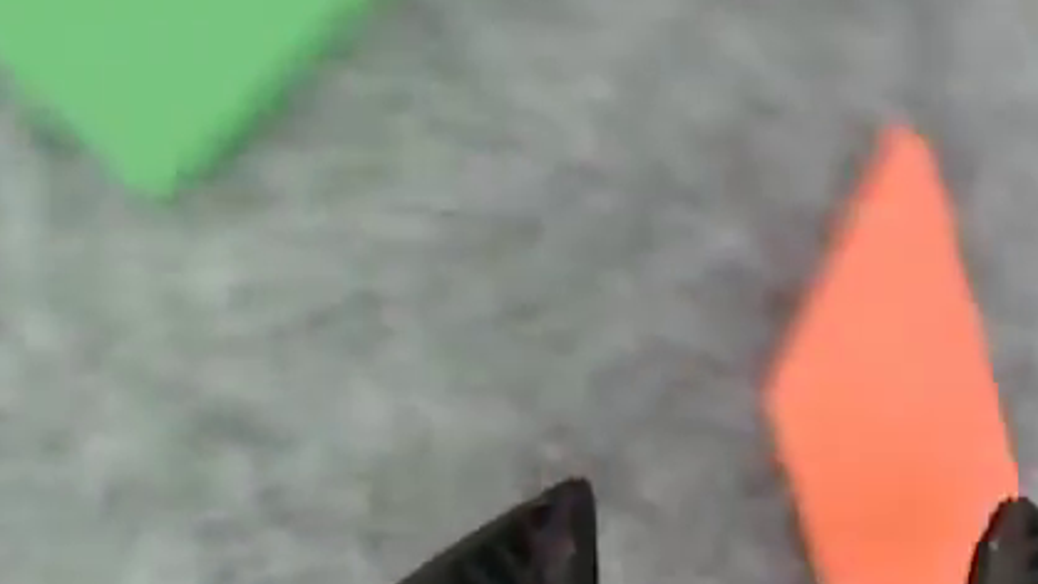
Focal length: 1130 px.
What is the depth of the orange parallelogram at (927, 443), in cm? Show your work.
Actual size ≈ 2.8 cm
Opposite edges: (790, 478), (1002, 425)
Size in the image = √((1002 - 790)² + (478 - 425)²) = 219 px
Depth = focal length · actual size / size in the image = 1130 · 2.8 / 219 = 14.4 cm
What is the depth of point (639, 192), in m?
0.13
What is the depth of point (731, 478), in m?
0.14
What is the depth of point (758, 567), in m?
0.14
